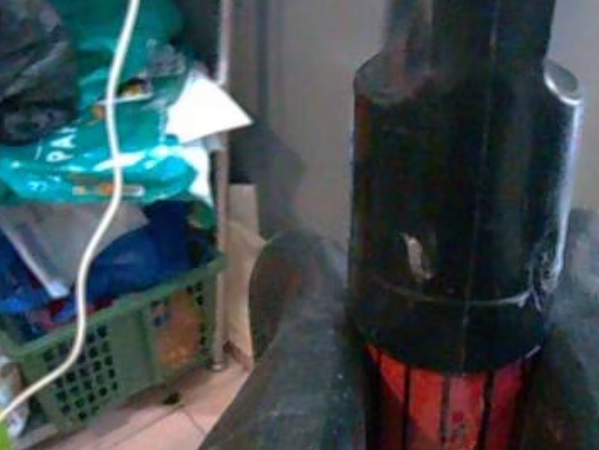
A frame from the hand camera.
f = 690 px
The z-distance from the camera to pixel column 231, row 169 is 44 inches.
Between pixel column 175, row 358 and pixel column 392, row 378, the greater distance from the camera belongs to pixel column 175, row 358.
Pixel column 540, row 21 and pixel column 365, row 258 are 1 inch apart.
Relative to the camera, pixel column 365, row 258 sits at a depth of 3 inches.
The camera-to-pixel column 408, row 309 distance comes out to 3 inches.
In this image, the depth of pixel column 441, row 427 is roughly 3 inches.
